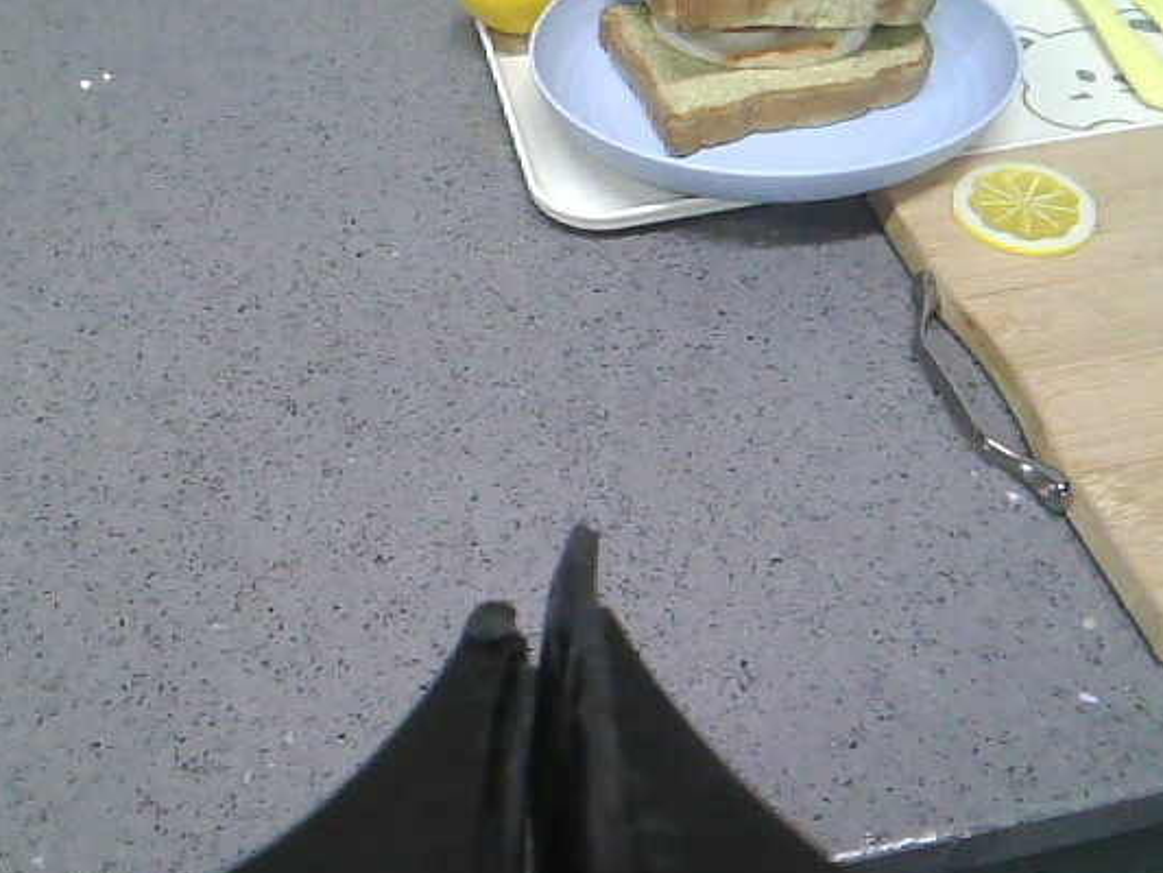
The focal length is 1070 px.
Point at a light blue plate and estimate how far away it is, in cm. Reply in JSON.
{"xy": [869, 164], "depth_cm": 43.4}
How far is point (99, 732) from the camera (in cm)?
33.6
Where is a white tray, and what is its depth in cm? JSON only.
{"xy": [583, 193], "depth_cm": 49.0}
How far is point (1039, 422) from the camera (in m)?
0.38
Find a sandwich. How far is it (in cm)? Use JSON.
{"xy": [734, 51], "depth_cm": 49.1}
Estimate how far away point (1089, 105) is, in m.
0.52
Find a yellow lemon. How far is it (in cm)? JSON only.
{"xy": [1024, 208], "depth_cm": 44.8}
